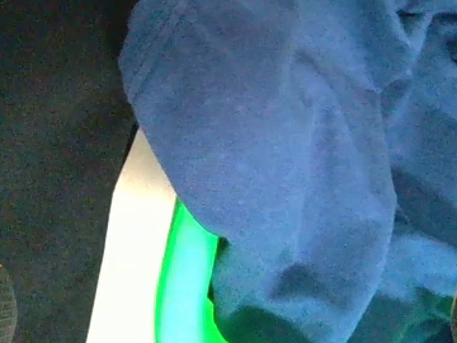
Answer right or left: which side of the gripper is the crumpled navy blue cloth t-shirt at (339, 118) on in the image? right
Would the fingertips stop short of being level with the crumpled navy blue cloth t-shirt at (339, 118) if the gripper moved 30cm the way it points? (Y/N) N
